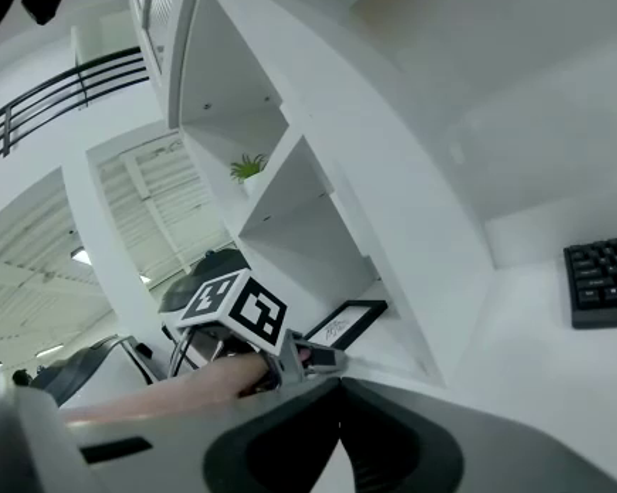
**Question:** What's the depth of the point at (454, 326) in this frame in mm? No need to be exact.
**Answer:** 162 millimetres.

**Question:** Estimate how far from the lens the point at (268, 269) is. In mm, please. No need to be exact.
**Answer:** 374 millimetres.

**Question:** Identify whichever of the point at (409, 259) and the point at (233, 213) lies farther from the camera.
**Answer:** The point at (233, 213).

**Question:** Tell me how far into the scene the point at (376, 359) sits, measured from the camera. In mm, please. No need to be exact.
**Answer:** 229 millimetres.

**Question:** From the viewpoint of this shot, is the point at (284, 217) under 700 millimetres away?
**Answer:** Yes.

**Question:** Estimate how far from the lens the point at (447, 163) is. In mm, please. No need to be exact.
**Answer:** 234 millimetres.

